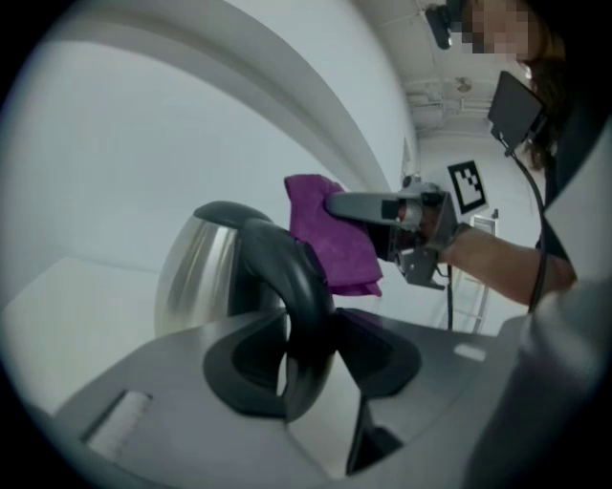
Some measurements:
Could you estimate how far pixel (x=402, y=131) is from the camera in cm? Leave out the unit. 92.1
Figure out whether pixel (x=357, y=163) or pixel (x=247, y=118) is nearer the camera. pixel (x=247, y=118)
How much distance separates the camera from pixel (x=338, y=129) in cm? Leave out the unit. 51.8
Now find how far pixel (x=223, y=192) is from pixel (x=402, y=131). Report lengths in cm. Leave out the unit. 145.3
If I'm looking through this camera, how far away is pixel (x=354, y=115) in cm? Leave out the unit. 43.0
